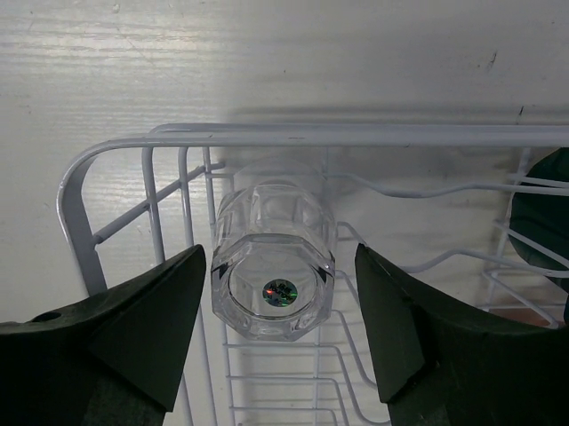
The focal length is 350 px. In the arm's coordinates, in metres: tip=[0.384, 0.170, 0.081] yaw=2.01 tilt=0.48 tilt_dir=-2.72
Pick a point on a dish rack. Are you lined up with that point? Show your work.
Dish rack: at (255, 379)
Where the gripper would land: (279, 254)
Error right in the image ≈ -0.023 m
Error up in the image ≈ -0.150 m
Image right, in the arm's axes = (cos(yaw), sin(yaw)) = (cos(2.01), sin(2.01)) = (-0.425, 0.905)
Image up, in the arm's axes = (-sin(yaw), cos(yaw)) = (-0.905, -0.425)
Move = error right × image right + error up × image up = -0.023 × (-0.425, 0.905) + (-0.150) × (-0.905, -0.425) = (0.146, 0.043) m
Goal = tip + move = (0.384, 0.170) + (0.146, 0.043) = (0.530, 0.213) m
Distance to move = √(0.146² + 0.043²) = 0.152 m
Lined up (within 0.02 m)? 0.152 ≥ 0.02, so no
